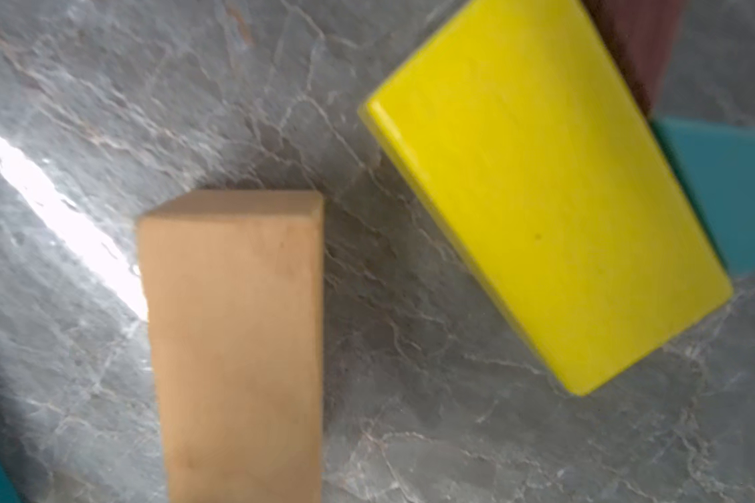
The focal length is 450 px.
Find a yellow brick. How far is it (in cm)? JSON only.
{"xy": [507, 123], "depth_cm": 6.4}
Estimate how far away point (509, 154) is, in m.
0.07
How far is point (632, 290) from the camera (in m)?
0.07
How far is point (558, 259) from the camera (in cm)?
7.0
